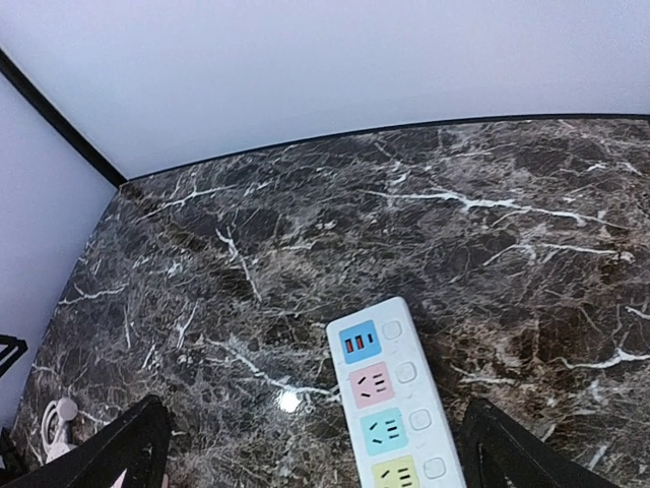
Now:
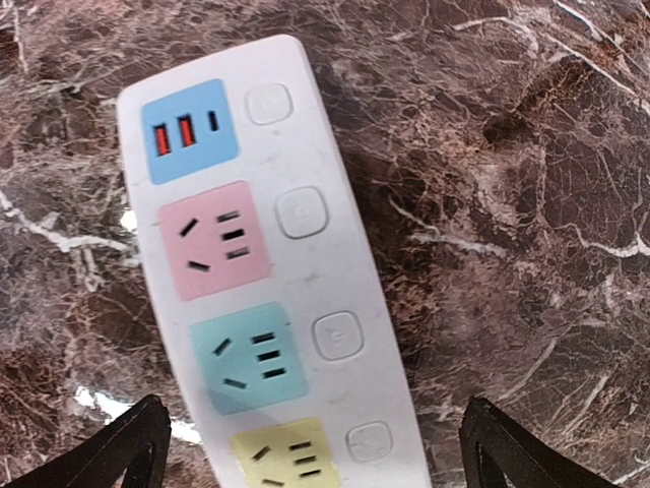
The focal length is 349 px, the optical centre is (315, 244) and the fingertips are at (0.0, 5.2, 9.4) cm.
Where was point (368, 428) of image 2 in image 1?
[433, 461]
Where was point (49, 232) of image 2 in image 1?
[284, 385]
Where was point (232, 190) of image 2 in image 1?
[379, 365]
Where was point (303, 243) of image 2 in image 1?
[407, 384]
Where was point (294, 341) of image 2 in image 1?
[402, 422]
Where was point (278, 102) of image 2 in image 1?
[396, 329]
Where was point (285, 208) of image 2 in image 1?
[399, 371]
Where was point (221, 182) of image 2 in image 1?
[375, 362]
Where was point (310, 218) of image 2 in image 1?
[409, 374]
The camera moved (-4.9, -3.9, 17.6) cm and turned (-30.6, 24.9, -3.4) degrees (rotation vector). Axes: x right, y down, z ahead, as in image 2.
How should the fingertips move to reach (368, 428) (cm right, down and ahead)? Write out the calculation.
Same point in image 1: (433, 461)
Lens distortion: too large to triangulate
Estimated depth ≈ 10.9 cm
Right of the camera ≈ 1.8 cm
Down from the camera ≈ 6.4 cm
Offset = (right, down, depth) - fingertips = (1.8, 6.4, 10.9) - (0.0, 5.2, 9.4) = (1.8, 1.2, 1.5) cm
Would closing now pinch that exact spot? maybe
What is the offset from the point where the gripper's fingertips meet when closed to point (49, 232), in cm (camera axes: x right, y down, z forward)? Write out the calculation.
Same point in image 1: (284, 385)
Lens distortion: too large to triangulate
Estimated depth ≈ 14.1 cm
Right of the camera ≈ -13.5 cm
Down from the camera ≈ -0.6 cm
Offset = (right, down, depth) - fingertips = (-13.5, -0.6, 14.1) - (0.0, 5.2, 9.4) = (-13.5, -5.8, 4.7) cm
Would closing now pinch that exact spot? no
